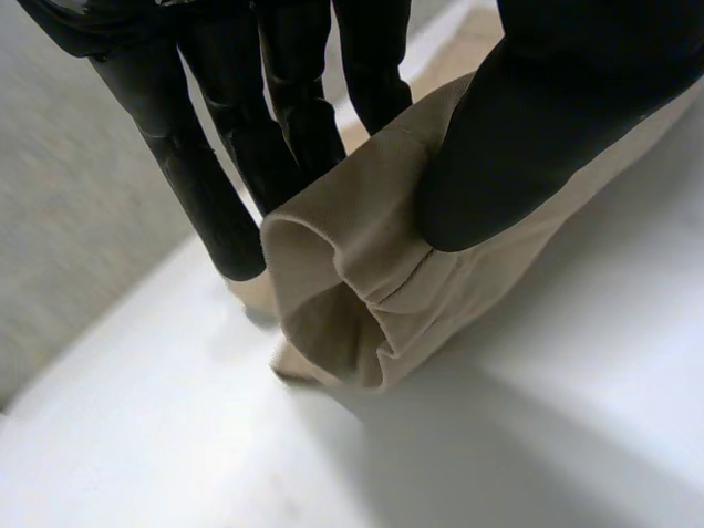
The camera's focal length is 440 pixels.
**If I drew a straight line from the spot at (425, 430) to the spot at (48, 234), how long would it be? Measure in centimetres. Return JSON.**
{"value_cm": 65.4}

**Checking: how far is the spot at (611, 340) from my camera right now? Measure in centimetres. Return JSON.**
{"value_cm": 19.3}

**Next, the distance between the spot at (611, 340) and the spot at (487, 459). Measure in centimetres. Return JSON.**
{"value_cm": 7.7}

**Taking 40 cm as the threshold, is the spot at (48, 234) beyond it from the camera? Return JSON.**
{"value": true}

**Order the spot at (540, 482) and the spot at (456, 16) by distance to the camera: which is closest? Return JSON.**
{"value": "spot at (540, 482)"}

